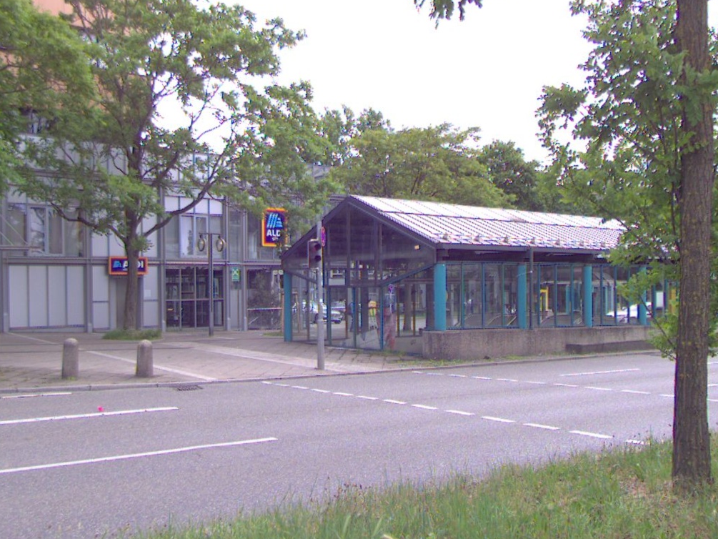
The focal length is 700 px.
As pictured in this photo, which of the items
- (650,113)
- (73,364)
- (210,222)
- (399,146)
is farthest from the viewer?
(399,146)

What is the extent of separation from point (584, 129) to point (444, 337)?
14117 mm

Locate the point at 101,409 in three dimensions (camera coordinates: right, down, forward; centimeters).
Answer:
(-362, 188, 957)

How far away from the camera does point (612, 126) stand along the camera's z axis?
15.0 feet

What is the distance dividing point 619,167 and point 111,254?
2666 cm

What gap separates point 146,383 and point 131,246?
13448 millimetres

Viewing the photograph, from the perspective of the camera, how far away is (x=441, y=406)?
9.75 meters

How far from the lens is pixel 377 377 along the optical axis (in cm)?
1380

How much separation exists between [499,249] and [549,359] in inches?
174

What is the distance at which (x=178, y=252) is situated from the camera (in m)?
31.5

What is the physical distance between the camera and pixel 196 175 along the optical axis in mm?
27567

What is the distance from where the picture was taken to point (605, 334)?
24.2m

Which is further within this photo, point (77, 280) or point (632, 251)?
point (77, 280)

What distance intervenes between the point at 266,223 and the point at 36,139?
1127cm

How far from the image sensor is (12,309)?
26751mm

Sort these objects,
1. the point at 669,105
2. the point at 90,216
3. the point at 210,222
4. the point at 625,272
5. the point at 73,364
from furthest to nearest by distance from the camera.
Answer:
the point at 210,222, the point at 90,216, the point at 73,364, the point at 625,272, the point at 669,105

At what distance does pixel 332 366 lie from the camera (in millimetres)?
15851

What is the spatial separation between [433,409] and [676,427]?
2918 mm

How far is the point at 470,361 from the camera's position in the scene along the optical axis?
59.2 feet

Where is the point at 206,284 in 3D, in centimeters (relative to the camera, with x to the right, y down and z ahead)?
(-605, 58, 2731)

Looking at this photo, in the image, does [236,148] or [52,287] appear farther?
[52,287]

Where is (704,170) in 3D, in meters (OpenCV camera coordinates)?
(2.23, -0.61, 4.79)
